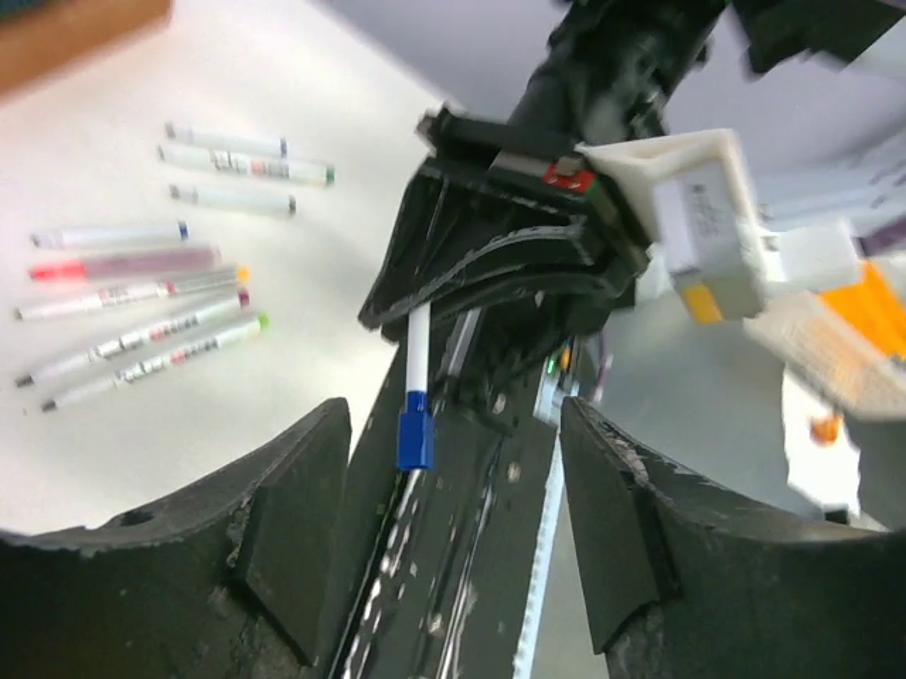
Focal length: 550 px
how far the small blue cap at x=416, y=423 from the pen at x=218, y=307 0.195 metres
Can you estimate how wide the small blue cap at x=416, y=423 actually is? 0.015 metres
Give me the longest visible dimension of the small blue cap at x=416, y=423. 0.033 metres
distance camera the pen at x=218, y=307 0.358 metres
